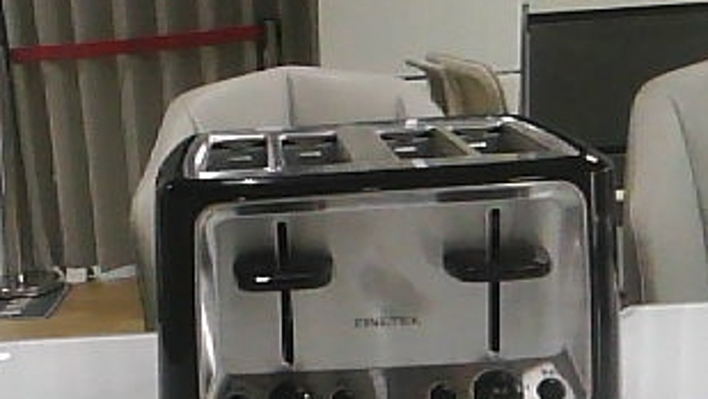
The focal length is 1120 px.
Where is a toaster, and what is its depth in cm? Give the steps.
Pixel: (390, 292)
Endpoints: (159, 300), (614, 282)
Size in pixels = √((614 − 159)² + (300 − 282)²) = 455 px
True size ≈ 25.5 cm
Distance from the camera = focal length × true size / size in pixels = 1120 × 25.5 / 455 = 62.8 cm
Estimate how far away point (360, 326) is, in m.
0.628
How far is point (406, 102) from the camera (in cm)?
147.3
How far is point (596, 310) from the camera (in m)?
0.631
